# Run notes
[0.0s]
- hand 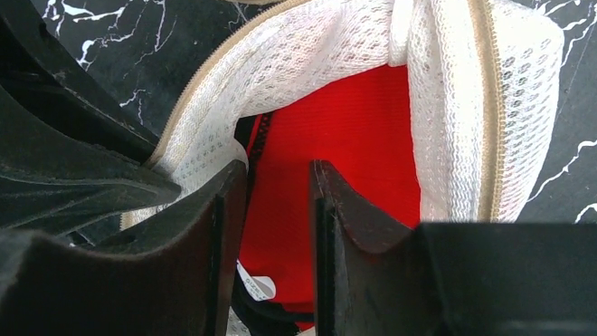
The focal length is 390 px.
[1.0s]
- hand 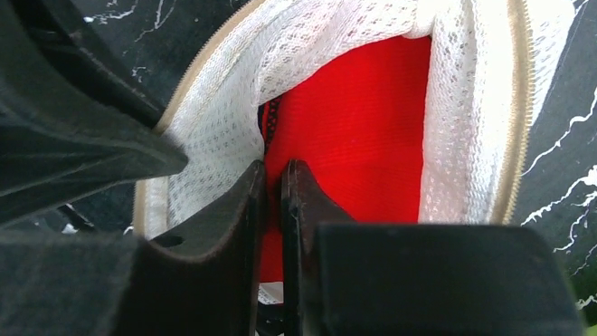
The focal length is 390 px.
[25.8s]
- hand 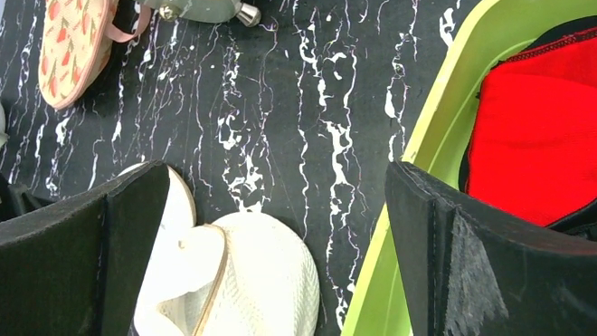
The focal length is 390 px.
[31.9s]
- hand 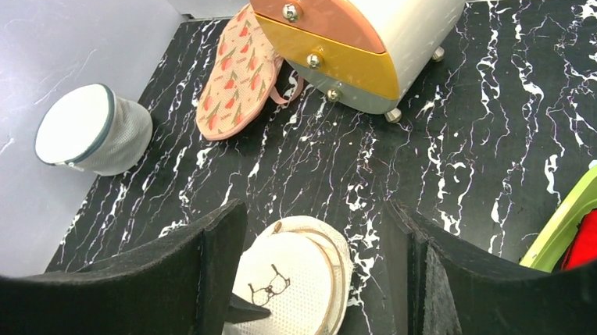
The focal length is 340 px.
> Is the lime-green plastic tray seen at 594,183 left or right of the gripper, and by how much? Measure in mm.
267 mm to the right.
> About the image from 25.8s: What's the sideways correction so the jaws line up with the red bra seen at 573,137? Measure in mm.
192 mm to the right.
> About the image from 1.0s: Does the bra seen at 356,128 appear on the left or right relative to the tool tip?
Right.
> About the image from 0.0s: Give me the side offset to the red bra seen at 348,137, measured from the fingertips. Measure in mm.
28 mm to the right.
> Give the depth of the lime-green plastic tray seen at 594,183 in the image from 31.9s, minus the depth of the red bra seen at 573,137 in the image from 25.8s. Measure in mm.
72 mm.
